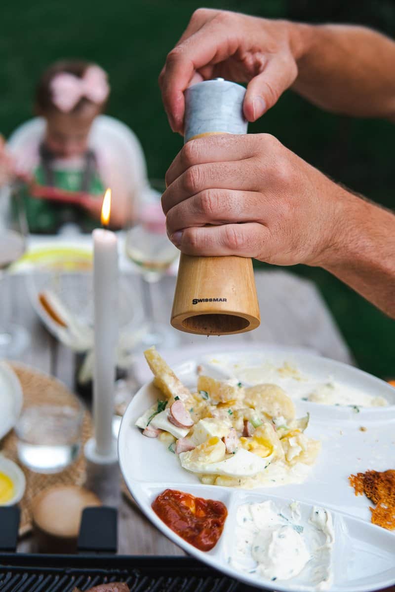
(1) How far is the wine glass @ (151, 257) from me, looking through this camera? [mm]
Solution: Approximately 1054 millimeters
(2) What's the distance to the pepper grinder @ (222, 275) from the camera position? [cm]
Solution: Approximately 64 centimeters
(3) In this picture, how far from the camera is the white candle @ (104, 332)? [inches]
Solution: Approximately 32 inches
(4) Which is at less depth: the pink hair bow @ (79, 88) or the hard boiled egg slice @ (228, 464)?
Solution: The hard boiled egg slice
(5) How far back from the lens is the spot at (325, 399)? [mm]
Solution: Approximately 713 millimeters
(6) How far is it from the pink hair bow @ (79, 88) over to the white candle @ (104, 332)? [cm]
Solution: Approximately 83 centimeters
